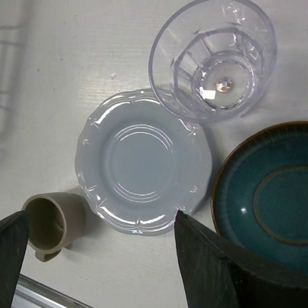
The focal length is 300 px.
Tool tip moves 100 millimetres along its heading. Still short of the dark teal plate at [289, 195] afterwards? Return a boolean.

False

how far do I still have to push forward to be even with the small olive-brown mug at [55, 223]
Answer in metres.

0.120

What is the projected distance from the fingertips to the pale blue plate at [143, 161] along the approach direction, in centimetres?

13.9

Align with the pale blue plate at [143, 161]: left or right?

right

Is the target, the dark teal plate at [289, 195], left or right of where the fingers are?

right

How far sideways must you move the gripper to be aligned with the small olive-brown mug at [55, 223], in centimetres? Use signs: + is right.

-6.5

